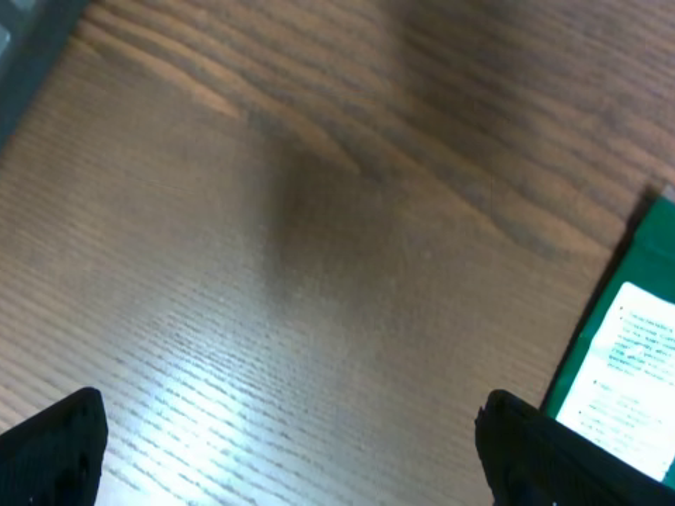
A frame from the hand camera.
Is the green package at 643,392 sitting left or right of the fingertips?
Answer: right
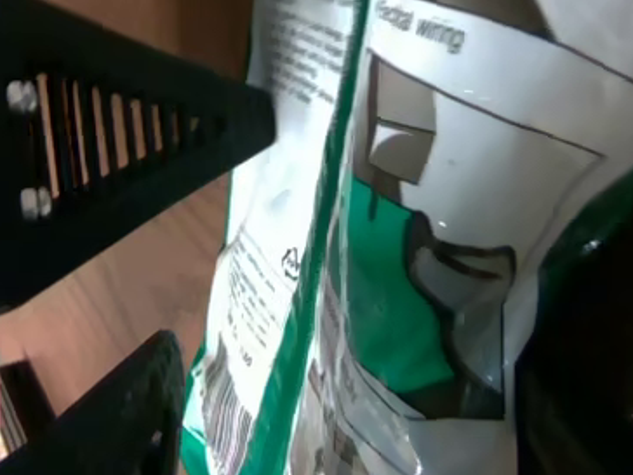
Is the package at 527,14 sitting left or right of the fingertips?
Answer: right
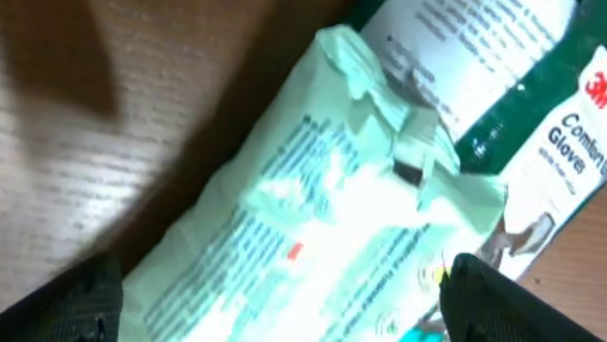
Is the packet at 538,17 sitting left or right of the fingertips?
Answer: right
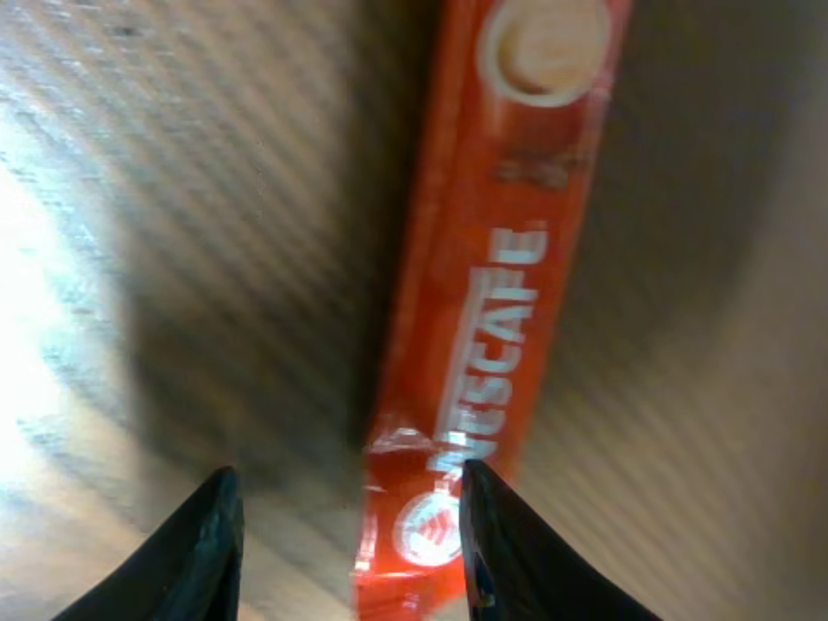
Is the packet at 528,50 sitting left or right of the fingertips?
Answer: right
